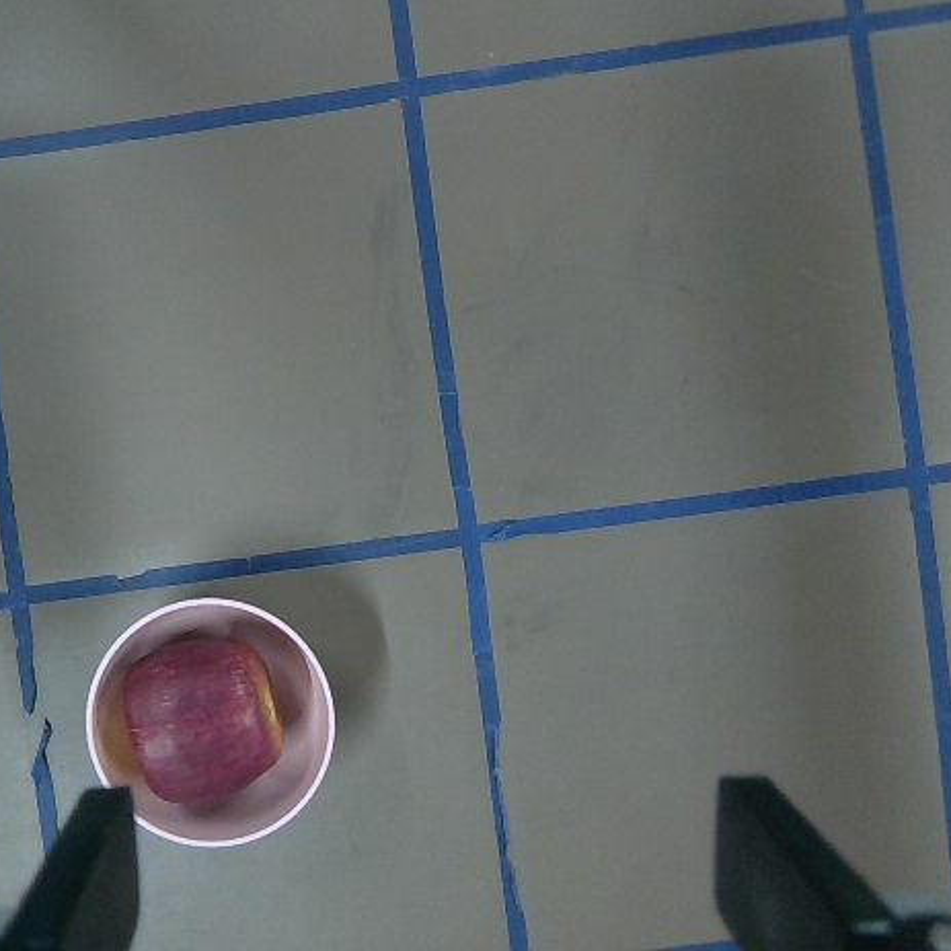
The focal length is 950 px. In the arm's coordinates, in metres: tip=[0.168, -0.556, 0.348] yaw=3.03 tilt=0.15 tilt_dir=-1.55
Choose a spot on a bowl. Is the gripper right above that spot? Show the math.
Bowl: at (278, 795)
Where the gripper would land: (392, 597)
Error right in the image ≈ -0.060 m
Error up in the image ≈ -0.099 m
Image right, in the arm's axes = (cos(yaw), sin(yaw)) = (cos(3.03), sin(3.03)) = (-0.994, 0.111)
Image up, in the arm's axes = (-sin(yaw), cos(yaw)) = (-0.111, -0.994)
Move = error right · image right + error up · image up = -0.060 · (-0.994, 0.111) + (-0.099) · (-0.111, -0.994) = (0.071, 0.092) m
New position = tip + move = (0.168, -0.556) + (0.071, 0.092) = (0.239, -0.464) m
Length of the move = √(0.071² + 0.092²) = 0.116 m
Lined up (within 0.02 m)? 0.116 ≥ 0.02, so no
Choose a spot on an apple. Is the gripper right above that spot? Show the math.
Apple: at (202, 705)
Where the gripper would land: (392, 597)
Error right in the image ≈ -0.096 m
Error up in the image ≈ -0.049 m
Image right, in the arm's axes = (cos(yaw), sin(yaw)) = (cos(3.03), sin(3.03)) = (-0.994, 0.111)
Image up, in the arm's axes = (-sin(yaw), cos(yaw)) = (-0.111, -0.994)
Move = error right · image right + error up · image up = -0.096 · (-0.994, 0.111) + (-0.049) · (-0.111, -0.994) = (0.101, 0.038) m
New position = tip + move = (0.168, -0.556) + (0.101, 0.038) = (0.269, -0.518) m
Length of the move = √(0.101² + 0.038²) = 0.108 m
Lined up (within 0.02 m)? 0.108 ≥ 0.02, so no
